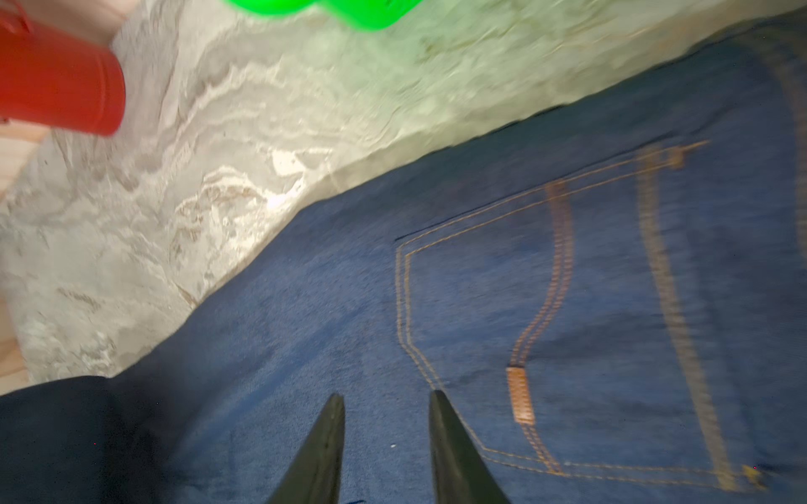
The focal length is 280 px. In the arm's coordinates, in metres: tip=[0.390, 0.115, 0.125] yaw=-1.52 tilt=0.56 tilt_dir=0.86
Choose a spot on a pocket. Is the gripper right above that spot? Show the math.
Pocket: at (553, 321)
Going straight down, the gripper lands at: (441, 318)
Gap right in the image ≈ 0.061 m
Gap up in the image ≈ 0.007 m
Image right, in the arm's axes = (cos(yaw), sin(yaw)) = (cos(-1.52), sin(-1.52)) = (0.051, -0.999)
Image up, in the arm's axes = (-sin(yaw), cos(yaw)) = (0.999, 0.051)
Move = gap right * image right + gap up * image up = 0.061 * (0.051, -0.999) + 0.007 * (0.999, 0.051) = (0.010, -0.061) m
Target = tip + move = (0.390, 0.115) + (0.010, -0.061) = (0.400, 0.054) m
Length of the move = sqrt(0.010^2 + (-0.061)^2) = 0.062 m
Lined up (within 0.02 m)? 0.062 >= 0.02, so no
